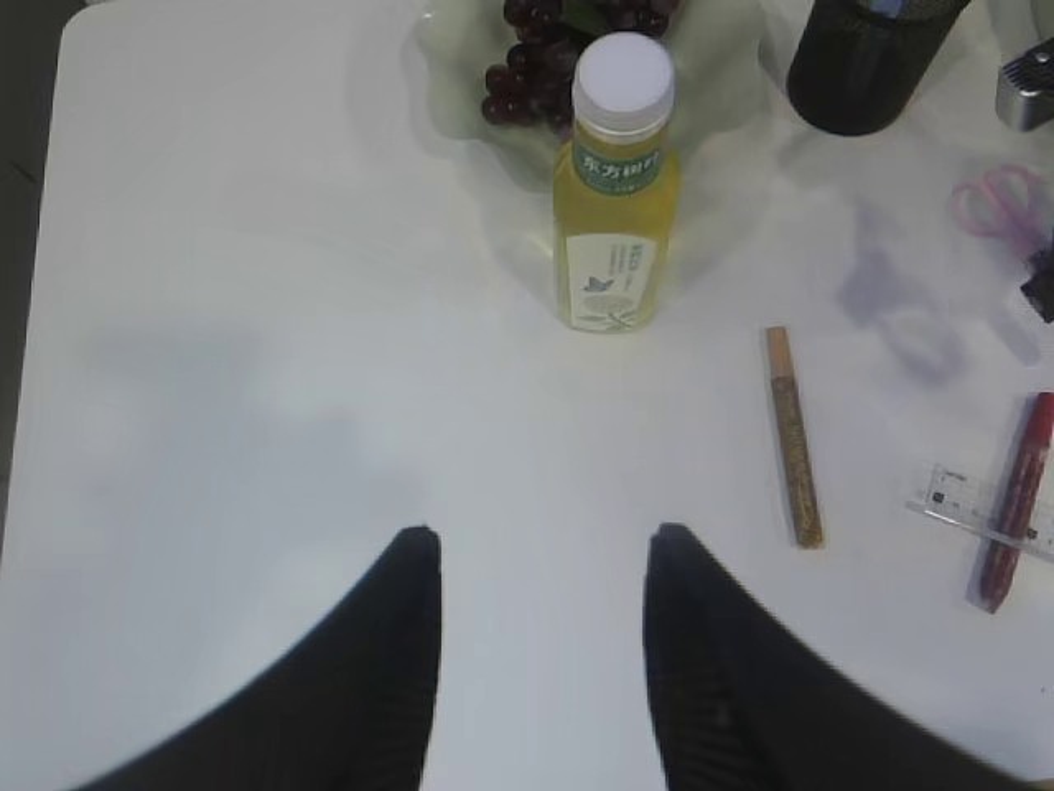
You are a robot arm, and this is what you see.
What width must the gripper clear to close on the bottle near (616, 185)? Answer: about 5.7 centimetres
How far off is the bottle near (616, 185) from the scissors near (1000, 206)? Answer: about 30.1 centimetres
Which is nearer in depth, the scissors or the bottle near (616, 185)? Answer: the bottle
